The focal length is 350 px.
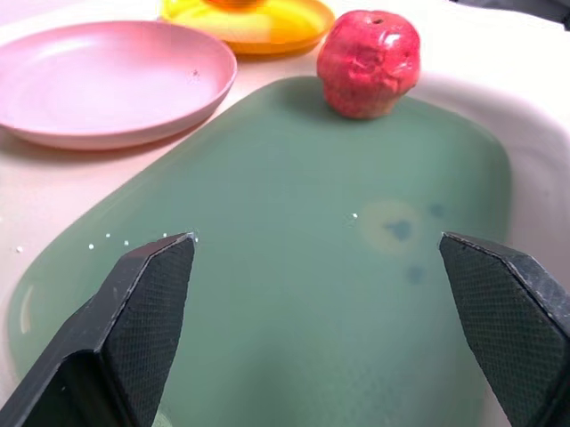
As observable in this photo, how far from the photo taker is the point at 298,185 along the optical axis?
0.223m

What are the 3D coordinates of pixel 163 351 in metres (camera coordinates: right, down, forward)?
(-0.027, 0.030, 0.077)

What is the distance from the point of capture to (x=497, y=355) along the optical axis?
0.075m

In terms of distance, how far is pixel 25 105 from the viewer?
26.0cm

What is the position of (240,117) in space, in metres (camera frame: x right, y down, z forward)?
(-0.035, -0.076, 0.276)

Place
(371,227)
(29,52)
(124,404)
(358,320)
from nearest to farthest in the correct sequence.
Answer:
(124,404) → (358,320) → (371,227) → (29,52)

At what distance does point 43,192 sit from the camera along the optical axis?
0.209 m

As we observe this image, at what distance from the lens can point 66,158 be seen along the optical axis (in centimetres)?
23.4

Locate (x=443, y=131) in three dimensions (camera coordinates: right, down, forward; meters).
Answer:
(0.126, -0.067, 0.279)

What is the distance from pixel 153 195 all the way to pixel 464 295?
0.579ft

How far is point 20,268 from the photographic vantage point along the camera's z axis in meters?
0.170

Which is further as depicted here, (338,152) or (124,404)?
(338,152)

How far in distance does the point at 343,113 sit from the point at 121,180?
172 millimetres

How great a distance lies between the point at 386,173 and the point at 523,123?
15.5 centimetres

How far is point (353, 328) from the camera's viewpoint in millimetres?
157

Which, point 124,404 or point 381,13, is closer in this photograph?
point 124,404

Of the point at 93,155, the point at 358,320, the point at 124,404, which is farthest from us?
the point at 93,155

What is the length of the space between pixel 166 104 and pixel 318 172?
0.139 metres

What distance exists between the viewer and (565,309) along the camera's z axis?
6.2 cm

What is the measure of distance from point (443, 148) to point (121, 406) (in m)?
0.263

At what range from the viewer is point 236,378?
13.8cm

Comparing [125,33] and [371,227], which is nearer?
[371,227]

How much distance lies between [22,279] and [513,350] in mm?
195
